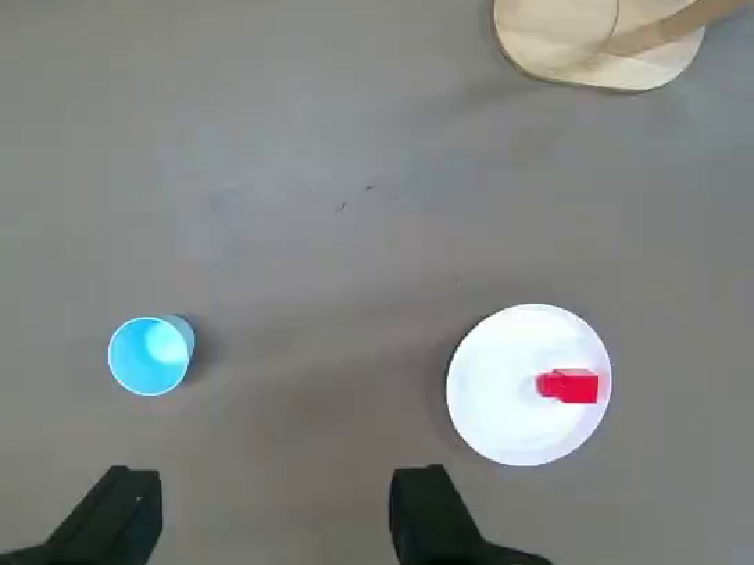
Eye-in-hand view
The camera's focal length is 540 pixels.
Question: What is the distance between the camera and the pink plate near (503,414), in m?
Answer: 0.599 m

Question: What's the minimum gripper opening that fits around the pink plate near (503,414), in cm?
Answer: 18.8 cm

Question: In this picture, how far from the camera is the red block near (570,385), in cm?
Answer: 57.4 cm

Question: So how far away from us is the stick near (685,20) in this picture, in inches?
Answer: 20.5 in

